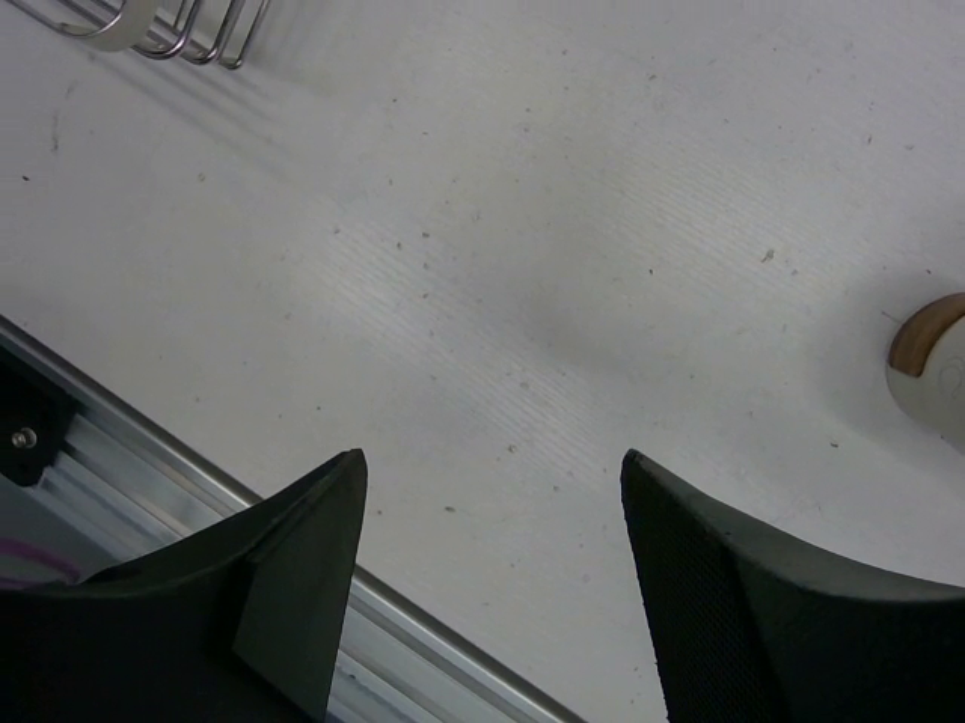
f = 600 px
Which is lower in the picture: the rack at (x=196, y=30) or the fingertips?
the fingertips

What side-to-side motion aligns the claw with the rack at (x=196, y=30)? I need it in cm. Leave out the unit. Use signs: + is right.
-16.0

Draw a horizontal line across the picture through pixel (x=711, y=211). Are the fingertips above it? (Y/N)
N

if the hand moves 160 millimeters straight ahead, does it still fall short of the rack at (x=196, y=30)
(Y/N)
Y

